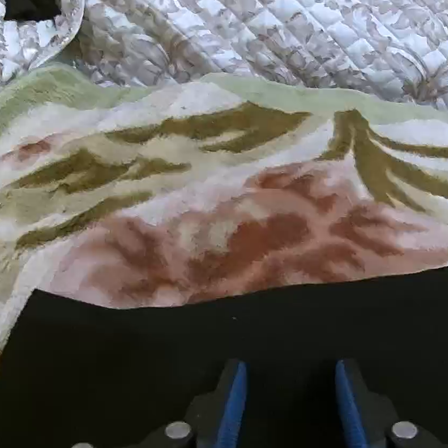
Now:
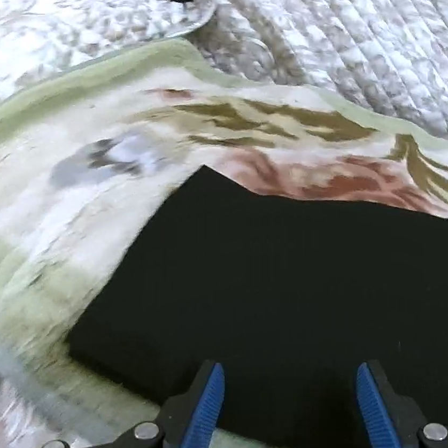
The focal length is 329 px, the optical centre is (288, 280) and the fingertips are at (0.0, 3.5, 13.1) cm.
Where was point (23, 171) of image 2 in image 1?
out of view
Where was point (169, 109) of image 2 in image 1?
[8, 190]
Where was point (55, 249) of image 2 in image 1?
out of view
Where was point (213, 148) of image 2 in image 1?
[51, 249]
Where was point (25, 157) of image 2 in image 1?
out of view
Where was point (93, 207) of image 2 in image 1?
out of view
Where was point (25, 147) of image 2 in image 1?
out of view
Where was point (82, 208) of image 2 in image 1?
out of view
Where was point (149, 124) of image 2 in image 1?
out of view
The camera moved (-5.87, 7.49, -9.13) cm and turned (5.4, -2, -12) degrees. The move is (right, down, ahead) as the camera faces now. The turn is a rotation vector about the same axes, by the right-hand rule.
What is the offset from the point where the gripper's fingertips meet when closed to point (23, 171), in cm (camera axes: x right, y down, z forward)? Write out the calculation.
Same point in image 1: out of view, so can't triangulate
Depth by eye ≈ 17.3 cm
Right of the camera ≈ -19.5 cm
Down from the camera ≈ -8.1 cm
From the fingertips = (right, down, depth) − fingertips = (-19.5, -8.1, 17.3) − (0.0, 3.5, 13.1) = (-19.5, -11.6, 4.2) cm
Between the fingers? no
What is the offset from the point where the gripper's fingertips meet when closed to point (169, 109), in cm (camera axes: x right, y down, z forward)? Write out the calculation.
Same point in image 1: (8, 190)
Lens distortion: too large to triangulate
Depth by eye ≈ 26.2 cm
Right of the camera ≈ -11.1 cm
Down from the camera ≈ -16.0 cm
From the fingertips = (right, down, depth) − fingertips = (-11.1, -16.0, 26.2) − (0.0, 3.5, 13.1) = (-11.1, -19.5, 13.1) cm
Between the fingers? no
